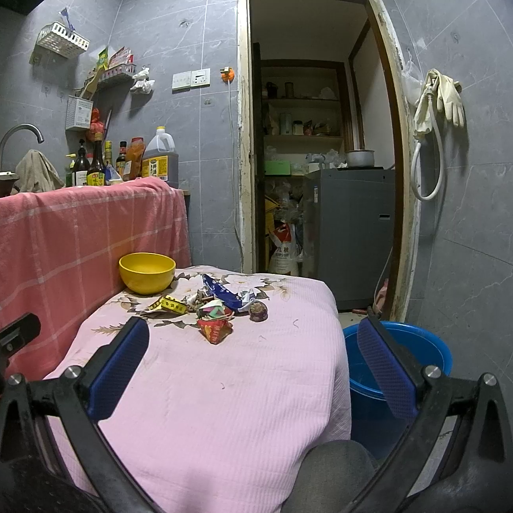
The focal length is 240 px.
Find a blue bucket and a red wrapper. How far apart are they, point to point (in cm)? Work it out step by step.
Blue bucket: at (364, 403), depth ≈ 30.5 cm
Red wrapper: at (215, 330), depth ≈ 33.5 cm
Offset in the image plane ≈ 27.2 cm
Depth offset = 33.5 − 30.5 = 3.0 cm
Straight-line distance = √(offset in the image plane² + depth offset²) = √(27.2² + 3.0²) = 27.4 cm
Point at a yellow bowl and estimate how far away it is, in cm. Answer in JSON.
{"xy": [136, 273], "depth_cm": 47.2}
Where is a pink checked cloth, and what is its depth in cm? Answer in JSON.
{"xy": [44, 253], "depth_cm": 28.4}
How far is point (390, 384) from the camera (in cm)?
7.1
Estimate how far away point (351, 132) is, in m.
1.86
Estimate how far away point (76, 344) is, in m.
0.31
